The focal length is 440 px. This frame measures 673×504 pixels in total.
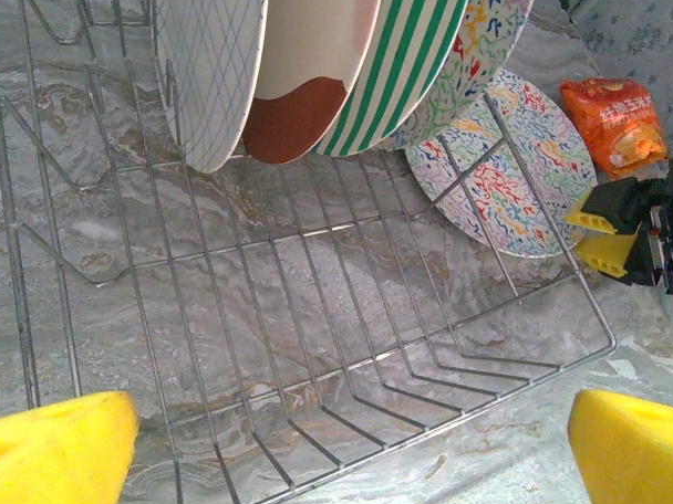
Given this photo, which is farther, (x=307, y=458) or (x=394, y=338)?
(x=394, y=338)

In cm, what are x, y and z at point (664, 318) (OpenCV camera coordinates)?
(36.8, 7.5, 47.3)

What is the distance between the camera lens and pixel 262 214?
37.9cm

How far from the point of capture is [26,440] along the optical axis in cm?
7.0

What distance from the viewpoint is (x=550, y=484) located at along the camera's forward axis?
0.362 m

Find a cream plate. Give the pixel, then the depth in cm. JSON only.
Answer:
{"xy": [314, 42], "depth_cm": 27.0}

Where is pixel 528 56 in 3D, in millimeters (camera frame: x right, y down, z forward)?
(260, -265, 579)

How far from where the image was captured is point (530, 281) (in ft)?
1.434

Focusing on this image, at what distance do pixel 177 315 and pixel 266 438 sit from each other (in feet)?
0.367

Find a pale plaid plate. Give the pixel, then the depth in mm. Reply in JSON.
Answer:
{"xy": [214, 64], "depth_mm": 277}

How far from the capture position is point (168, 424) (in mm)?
287

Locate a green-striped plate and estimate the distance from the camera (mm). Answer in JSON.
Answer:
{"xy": [413, 53], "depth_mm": 281}

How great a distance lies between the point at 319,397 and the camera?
332 millimetres

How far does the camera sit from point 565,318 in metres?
0.432

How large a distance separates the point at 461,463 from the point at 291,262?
216 mm

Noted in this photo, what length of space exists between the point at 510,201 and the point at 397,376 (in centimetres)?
23.3

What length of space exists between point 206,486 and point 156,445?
44 mm

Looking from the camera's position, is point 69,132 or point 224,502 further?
point 69,132

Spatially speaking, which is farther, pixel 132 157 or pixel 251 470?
pixel 132 157

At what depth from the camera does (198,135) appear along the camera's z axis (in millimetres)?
316
